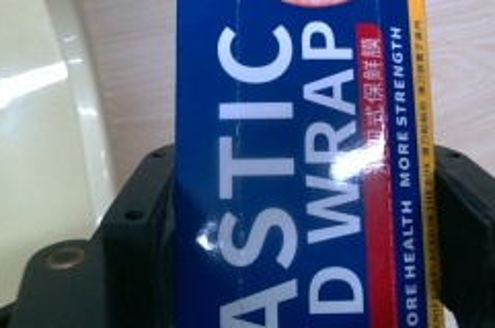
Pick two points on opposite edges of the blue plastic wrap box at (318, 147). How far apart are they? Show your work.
Physical size ≈ 5.0 cm
Edges: (175, 147), (432, 147)
Apparent size = 432 - 175 = 257 px
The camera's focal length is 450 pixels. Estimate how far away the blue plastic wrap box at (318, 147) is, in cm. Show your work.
Depth = focal length × physical size / apparent size = 450 × 5.0 / 257 = 8.8 cm
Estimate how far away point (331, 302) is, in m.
0.082
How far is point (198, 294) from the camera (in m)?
0.082
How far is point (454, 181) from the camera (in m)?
0.085
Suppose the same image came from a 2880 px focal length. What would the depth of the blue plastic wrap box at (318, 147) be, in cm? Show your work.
Depth = focal length × physical size / apparent size = 2880 × 5.0 / 257 = 56.0 cm
